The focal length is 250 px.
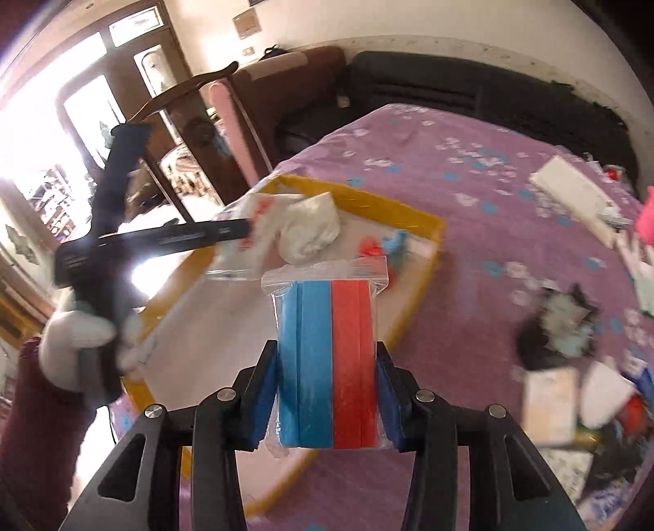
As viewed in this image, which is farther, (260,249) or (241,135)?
(241,135)

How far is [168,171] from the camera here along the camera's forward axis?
191.4 centimetres

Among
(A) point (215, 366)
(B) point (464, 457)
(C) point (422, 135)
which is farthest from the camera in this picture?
(C) point (422, 135)

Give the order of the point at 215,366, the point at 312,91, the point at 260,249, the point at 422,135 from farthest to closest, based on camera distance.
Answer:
the point at 312,91 > the point at 422,135 > the point at 260,249 > the point at 215,366

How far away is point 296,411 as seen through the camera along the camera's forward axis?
0.313ft

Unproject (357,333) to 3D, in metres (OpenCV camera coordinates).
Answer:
(0.015, 0.022, 0.107)

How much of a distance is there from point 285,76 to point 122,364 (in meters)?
1.458

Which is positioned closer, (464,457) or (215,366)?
(464,457)

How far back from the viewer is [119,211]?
116 millimetres

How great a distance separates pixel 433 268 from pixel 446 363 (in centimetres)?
9.0

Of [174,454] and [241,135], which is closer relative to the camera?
[174,454]

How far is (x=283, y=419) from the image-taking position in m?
0.096

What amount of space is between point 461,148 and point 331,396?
473mm

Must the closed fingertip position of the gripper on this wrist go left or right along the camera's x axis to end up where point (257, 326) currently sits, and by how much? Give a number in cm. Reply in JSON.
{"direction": "left", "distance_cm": 6.6}

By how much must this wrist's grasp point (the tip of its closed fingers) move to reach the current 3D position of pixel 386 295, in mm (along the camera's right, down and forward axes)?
(58, -24, 99)

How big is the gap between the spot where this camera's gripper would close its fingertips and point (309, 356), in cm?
2.7

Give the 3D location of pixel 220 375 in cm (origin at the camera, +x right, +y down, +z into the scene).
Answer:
(-9.7, 8.9, 21.4)

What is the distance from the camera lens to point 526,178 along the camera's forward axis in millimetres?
291

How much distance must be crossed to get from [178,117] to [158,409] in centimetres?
81.3

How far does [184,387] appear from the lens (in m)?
0.211

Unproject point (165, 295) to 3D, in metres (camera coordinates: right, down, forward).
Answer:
(-0.184, 0.015, 0.252)

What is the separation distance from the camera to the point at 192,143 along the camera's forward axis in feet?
2.010

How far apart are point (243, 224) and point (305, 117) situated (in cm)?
130.0

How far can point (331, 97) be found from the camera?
1.289m

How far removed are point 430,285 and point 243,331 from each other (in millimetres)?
189

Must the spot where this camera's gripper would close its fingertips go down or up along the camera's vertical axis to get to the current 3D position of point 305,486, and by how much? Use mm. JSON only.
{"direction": "down", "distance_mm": 123}

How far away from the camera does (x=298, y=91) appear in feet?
3.645
